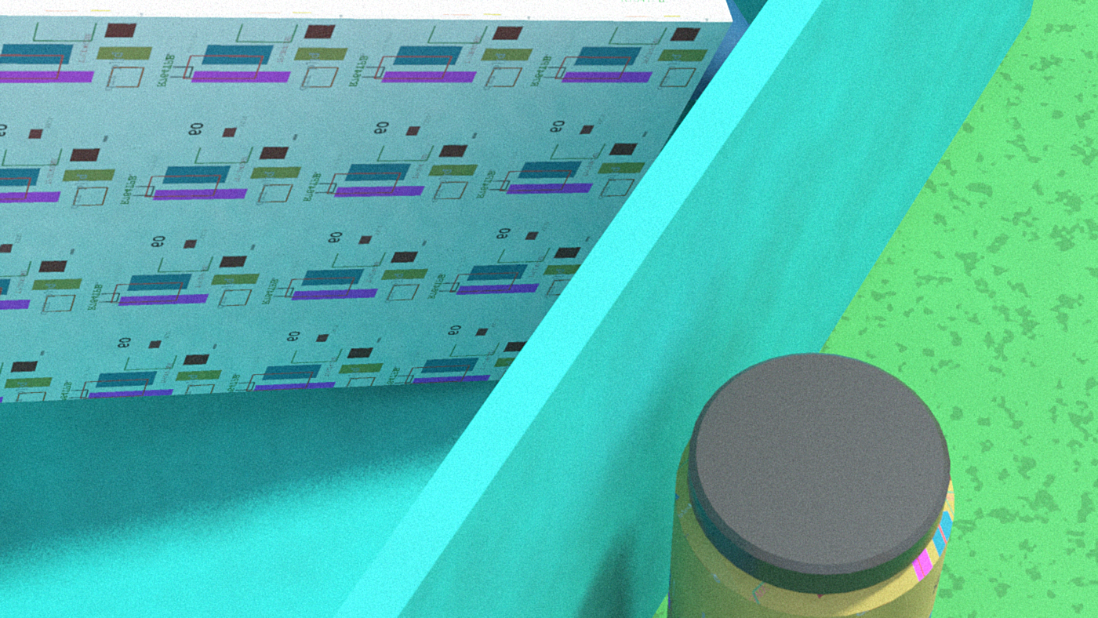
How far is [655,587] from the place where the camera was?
884 mm

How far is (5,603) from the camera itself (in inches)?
35.41

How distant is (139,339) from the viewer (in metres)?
0.87

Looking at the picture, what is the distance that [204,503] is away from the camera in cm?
92.1

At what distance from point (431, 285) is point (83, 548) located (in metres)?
0.15

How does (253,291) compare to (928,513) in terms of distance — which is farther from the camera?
(253,291)

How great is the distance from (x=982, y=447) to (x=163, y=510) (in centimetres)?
28.1

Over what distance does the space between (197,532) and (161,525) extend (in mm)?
12

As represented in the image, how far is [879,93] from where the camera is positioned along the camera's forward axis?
2.869 ft

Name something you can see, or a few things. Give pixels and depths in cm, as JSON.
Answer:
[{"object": "jar", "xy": [811, 496], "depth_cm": 74.9}]

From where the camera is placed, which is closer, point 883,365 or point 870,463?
point 870,463

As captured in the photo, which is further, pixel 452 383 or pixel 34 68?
pixel 452 383

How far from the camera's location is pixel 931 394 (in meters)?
0.95

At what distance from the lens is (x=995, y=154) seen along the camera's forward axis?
1.01 metres

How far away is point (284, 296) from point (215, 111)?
105 millimetres

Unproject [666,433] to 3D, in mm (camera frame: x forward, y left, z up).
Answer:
(811, -35, -37)

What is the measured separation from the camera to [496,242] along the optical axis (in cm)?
86.9

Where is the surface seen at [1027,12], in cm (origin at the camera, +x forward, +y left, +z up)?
(104.1, -18.3, 11.3)
